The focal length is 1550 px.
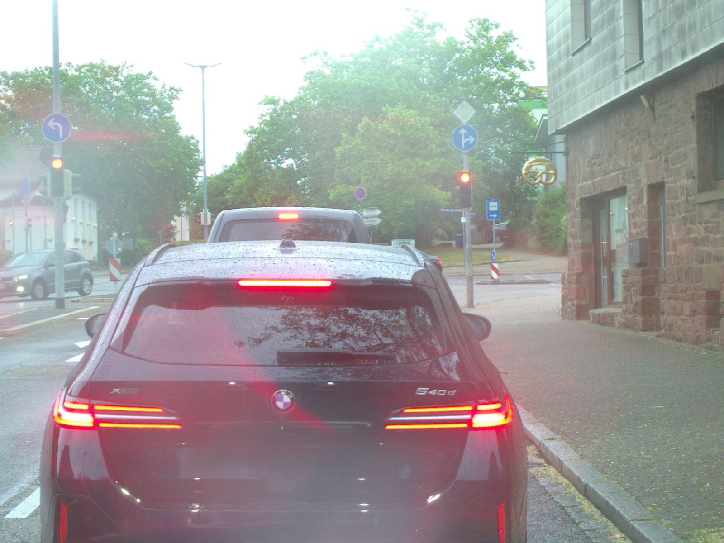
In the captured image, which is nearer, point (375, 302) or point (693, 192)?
point (375, 302)

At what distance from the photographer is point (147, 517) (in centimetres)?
533

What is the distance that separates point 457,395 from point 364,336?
15.0 inches

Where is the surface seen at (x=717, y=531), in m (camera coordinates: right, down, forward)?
(1.76, 1.28, 7.70)

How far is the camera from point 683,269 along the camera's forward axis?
65.8ft

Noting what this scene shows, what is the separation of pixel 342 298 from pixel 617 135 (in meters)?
19.2

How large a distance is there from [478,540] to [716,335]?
13.8 metres

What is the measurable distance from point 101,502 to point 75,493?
0.31 feet

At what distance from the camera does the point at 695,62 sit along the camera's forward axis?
61.7 feet

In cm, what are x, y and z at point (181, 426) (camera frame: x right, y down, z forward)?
(-62, 53, 535)

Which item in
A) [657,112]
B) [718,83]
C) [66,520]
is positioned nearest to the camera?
[66,520]

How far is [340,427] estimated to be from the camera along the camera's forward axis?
5307mm

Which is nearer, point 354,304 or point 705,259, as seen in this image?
point 354,304

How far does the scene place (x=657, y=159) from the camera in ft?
71.3

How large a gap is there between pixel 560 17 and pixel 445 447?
890 inches

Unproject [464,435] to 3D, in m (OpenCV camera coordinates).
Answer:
(0.35, 0.56, 5.29)

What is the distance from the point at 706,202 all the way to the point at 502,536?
14588 millimetres

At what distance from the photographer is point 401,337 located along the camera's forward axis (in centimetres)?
543

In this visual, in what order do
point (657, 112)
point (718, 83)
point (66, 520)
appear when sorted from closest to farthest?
1. point (66, 520)
2. point (718, 83)
3. point (657, 112)

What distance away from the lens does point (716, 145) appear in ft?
62.4

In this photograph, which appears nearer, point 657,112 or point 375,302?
point 375,302

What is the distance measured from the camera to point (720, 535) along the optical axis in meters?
7.55

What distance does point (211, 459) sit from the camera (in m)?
5.28
